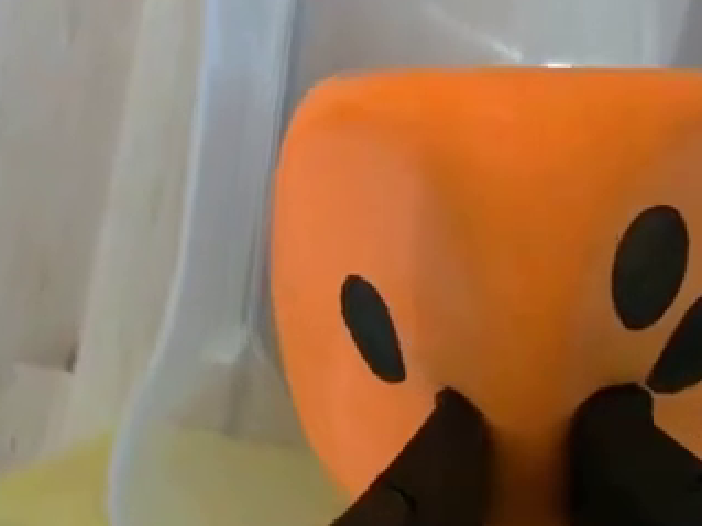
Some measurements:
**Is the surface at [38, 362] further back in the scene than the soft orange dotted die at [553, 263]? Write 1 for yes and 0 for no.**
1

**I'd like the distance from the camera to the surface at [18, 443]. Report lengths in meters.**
0.190 m

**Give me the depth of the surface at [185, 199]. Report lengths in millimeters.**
180 mm

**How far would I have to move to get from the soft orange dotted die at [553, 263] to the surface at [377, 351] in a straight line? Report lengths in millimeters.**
30 mm

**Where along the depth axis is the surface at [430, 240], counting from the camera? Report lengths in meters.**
0.088 m

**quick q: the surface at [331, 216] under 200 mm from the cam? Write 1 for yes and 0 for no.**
1

